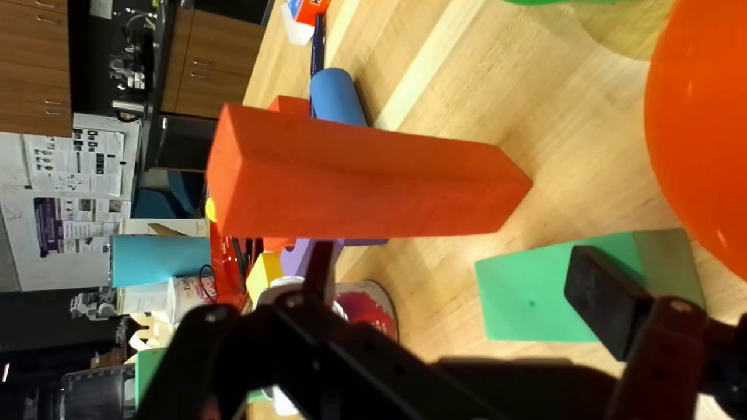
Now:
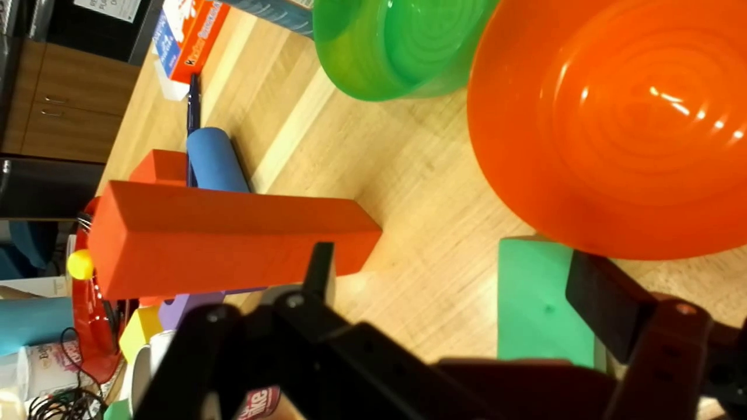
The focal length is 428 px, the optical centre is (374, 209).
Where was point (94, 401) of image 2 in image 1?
hidden
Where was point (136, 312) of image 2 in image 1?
[261, 256]
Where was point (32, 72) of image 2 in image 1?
[184, 38]
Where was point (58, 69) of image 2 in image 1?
[204, 34]
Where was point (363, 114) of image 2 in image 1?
[515, 37]
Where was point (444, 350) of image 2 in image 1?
hidden
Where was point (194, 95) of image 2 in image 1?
[318, 37]
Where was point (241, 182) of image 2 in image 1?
[364, 127]
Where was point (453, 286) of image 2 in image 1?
hidden
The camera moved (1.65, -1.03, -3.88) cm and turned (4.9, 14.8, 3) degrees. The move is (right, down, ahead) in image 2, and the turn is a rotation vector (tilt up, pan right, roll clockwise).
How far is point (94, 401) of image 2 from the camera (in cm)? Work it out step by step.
Match in image 1: hidden, so can't triangulate
Estimated depth ≈ 64.9 cm
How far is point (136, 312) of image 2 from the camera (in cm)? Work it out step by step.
Match in image 1: (261, 256)
Lens distortion: small
Corrected for the turn = (261, 256) rotated by (-4.9, -14.8, -3) degrees = (132, 311)
Parallax in x = 132 − 136 = -4 px, too small to triangulate
Estimated depth ≈ 46.2 cm
